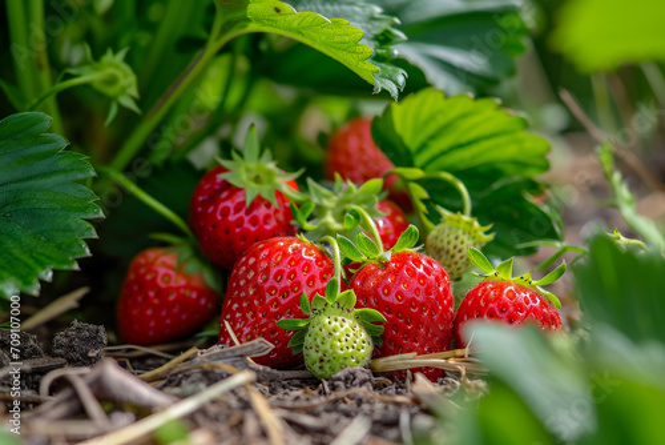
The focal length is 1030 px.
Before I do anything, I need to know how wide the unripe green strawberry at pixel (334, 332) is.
2.3 centimeters
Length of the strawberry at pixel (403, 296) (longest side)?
4.2 centimeters
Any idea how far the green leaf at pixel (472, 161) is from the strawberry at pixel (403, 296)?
7.5 centimeters
